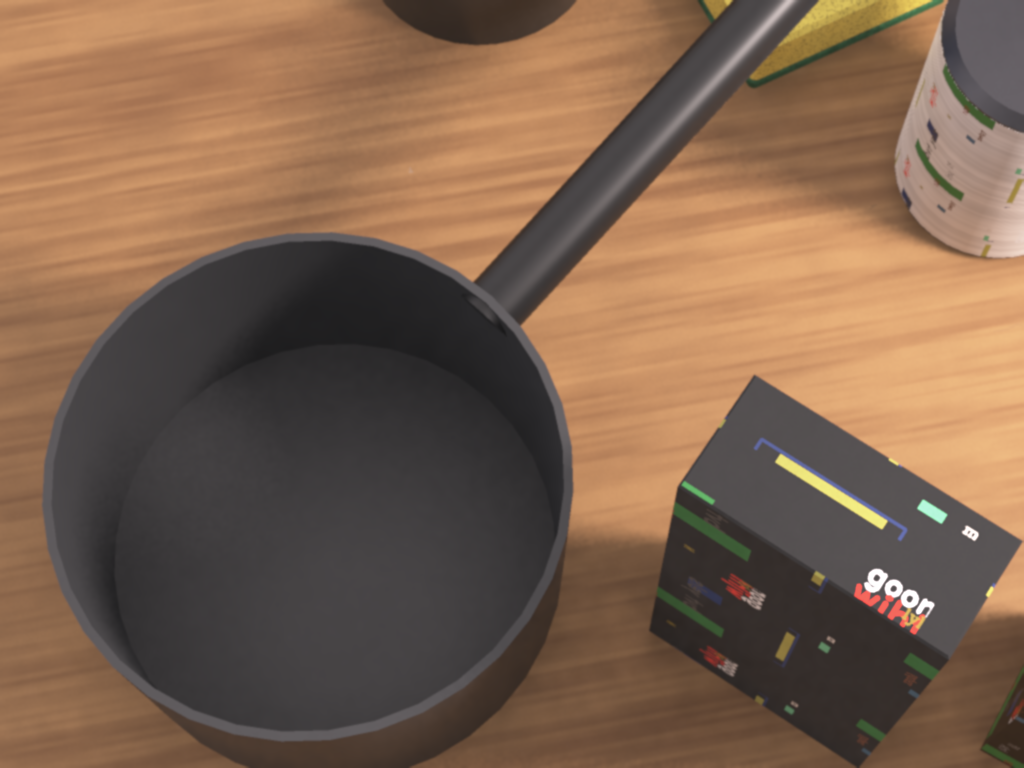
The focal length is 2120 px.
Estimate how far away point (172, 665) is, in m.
0.75
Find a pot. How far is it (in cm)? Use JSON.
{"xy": [348, 465], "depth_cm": 77.5}
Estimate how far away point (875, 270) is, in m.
0.80
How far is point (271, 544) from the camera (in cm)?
76.5
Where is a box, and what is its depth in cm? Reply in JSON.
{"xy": [820, 572], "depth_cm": 57.9}
